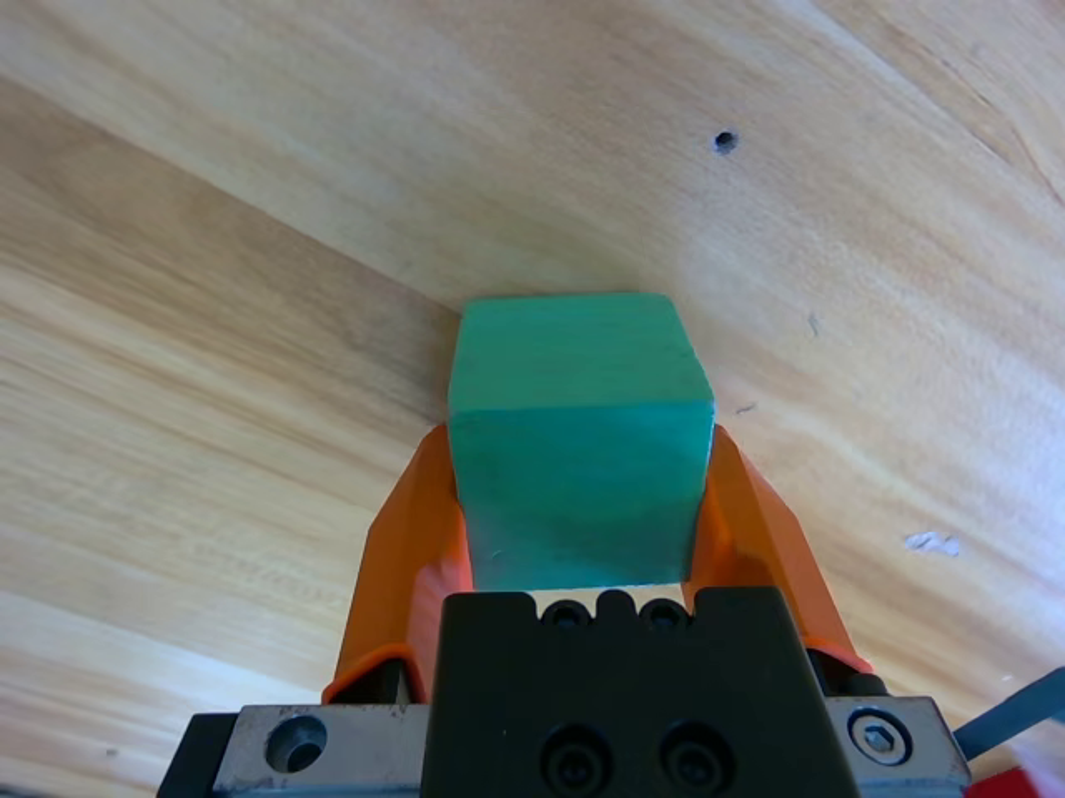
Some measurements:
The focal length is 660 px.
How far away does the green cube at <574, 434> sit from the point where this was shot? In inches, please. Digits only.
4.0
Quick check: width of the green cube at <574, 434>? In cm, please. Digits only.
4.1
